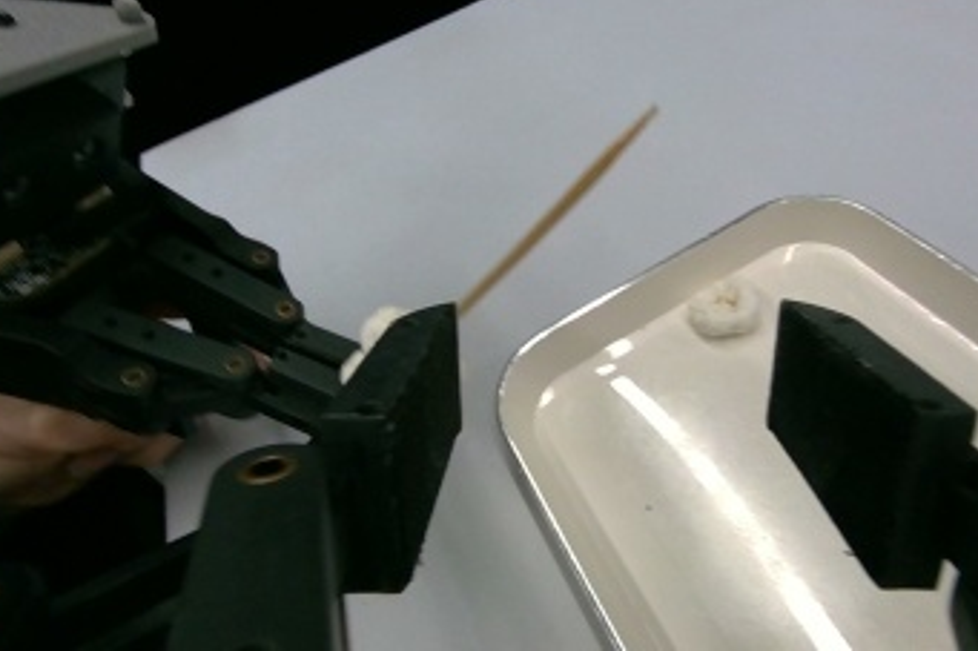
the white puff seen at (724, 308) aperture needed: 0.023 meters.
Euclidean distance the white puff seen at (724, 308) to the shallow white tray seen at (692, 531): 0.077 meters.
